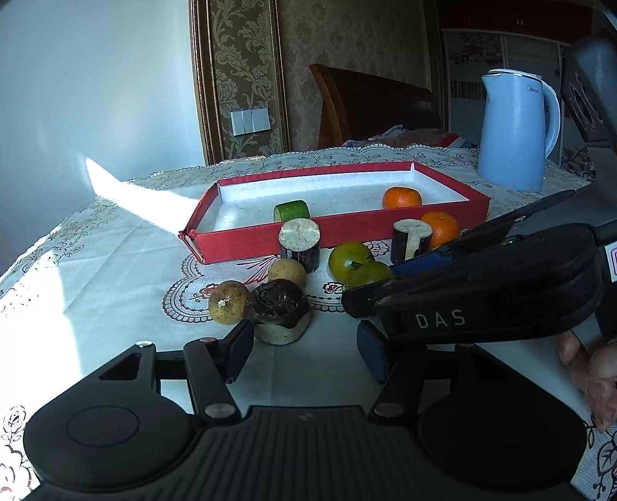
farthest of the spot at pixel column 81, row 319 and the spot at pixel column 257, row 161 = spot at pixel column 257, row 161
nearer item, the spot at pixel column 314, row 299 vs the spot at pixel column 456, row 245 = spot at pixel column 456, row 245
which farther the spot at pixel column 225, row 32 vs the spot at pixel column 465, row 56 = spot at pixel column 465, row 56
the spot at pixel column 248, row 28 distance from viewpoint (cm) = 81.5
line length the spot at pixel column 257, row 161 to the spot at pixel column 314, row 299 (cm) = 55.7
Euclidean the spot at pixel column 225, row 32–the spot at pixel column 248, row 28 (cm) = 11.1
